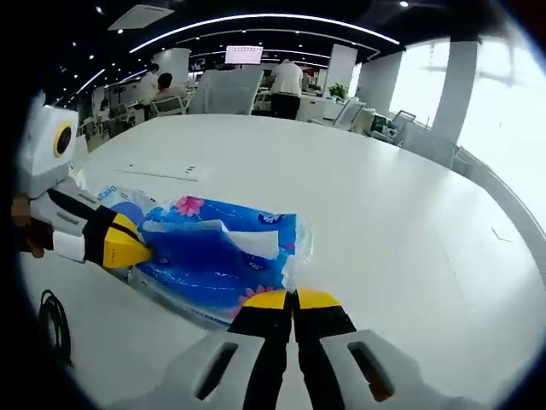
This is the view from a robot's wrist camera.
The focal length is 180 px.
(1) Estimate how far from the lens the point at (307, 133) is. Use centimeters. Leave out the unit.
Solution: 62.4
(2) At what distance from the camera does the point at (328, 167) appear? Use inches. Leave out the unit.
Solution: 16.0
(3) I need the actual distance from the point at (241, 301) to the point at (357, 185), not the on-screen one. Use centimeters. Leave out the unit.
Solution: 32.4
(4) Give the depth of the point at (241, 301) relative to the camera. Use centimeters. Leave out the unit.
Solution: 11.8
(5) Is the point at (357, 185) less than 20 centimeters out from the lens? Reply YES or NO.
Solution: NO
